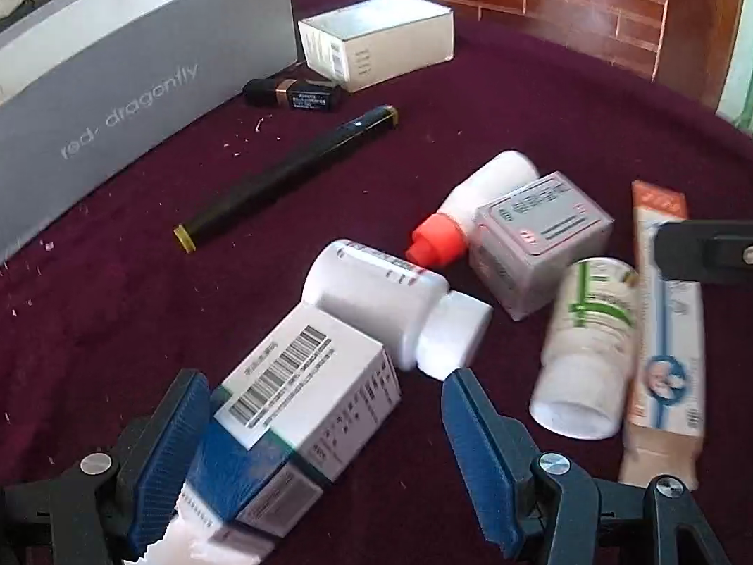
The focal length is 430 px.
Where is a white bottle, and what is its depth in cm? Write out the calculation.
Location: (431, 327)
Edge pixels: (317, 258), (473, 355)
Size in the image = √((473 − 317)² + (355 − 258)²) = 184 px
Real size ≈ 6.2 cm
Depth = focal length × real size / size in the image = 430 × 6.2 / 184 = 14.5 cm
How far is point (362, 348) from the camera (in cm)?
12.6
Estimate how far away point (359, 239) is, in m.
0.201
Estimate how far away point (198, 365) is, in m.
0.172
